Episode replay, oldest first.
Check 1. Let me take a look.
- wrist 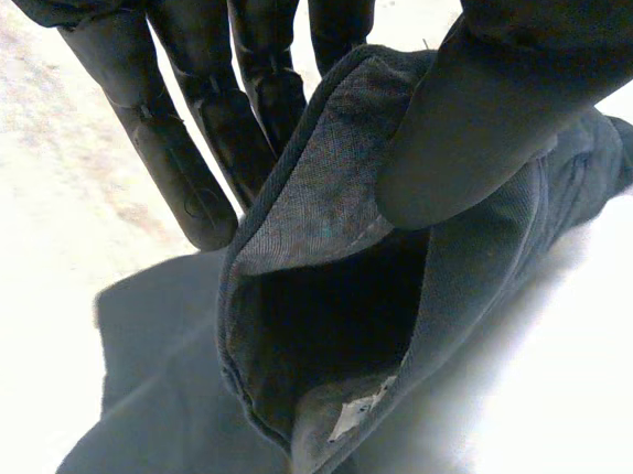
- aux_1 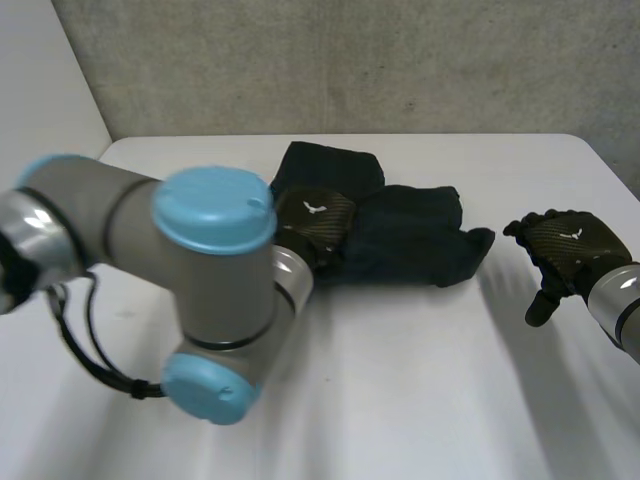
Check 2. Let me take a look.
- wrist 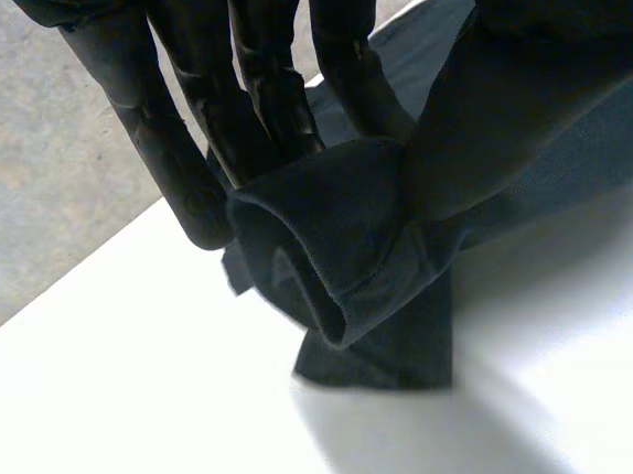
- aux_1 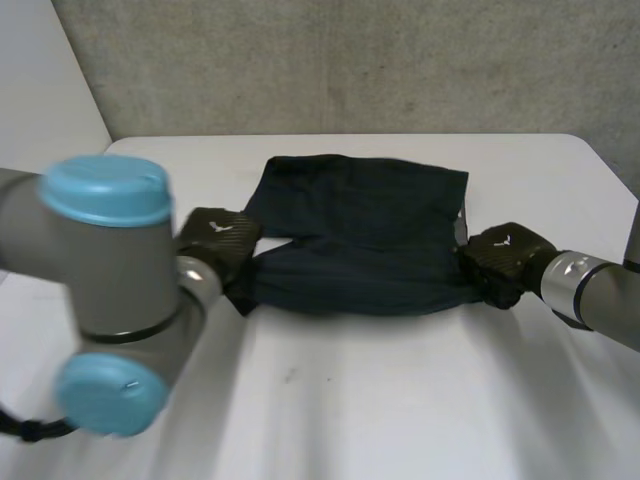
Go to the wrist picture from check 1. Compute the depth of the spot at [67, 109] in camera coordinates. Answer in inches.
22.5 in
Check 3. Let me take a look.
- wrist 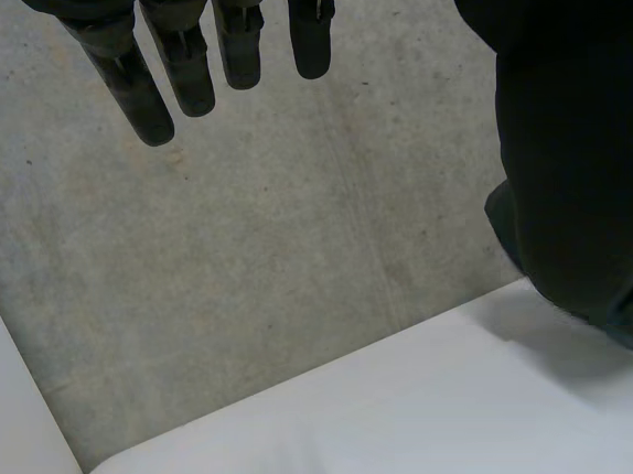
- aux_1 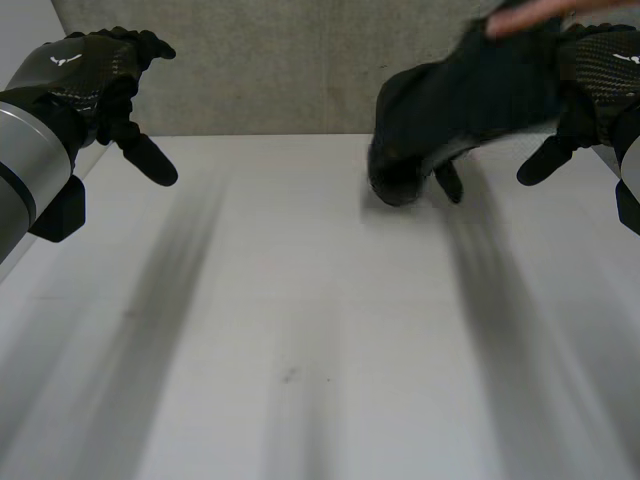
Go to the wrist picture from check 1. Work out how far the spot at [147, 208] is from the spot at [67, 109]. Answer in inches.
6.4 in
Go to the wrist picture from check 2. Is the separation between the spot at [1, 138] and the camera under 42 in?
yes
